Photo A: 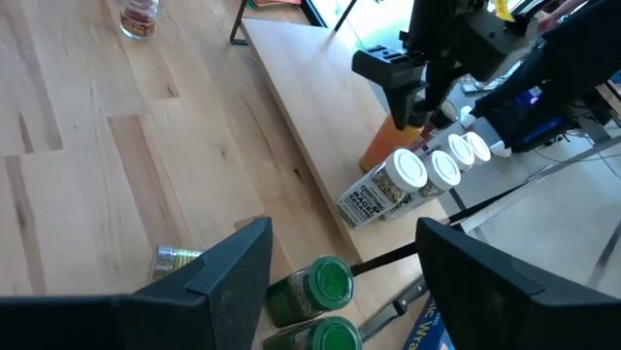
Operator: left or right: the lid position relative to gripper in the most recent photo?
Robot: Right.
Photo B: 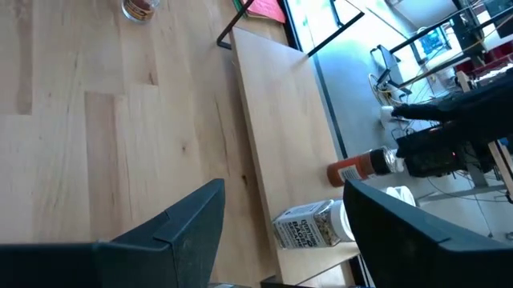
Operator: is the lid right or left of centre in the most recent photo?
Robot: Right.
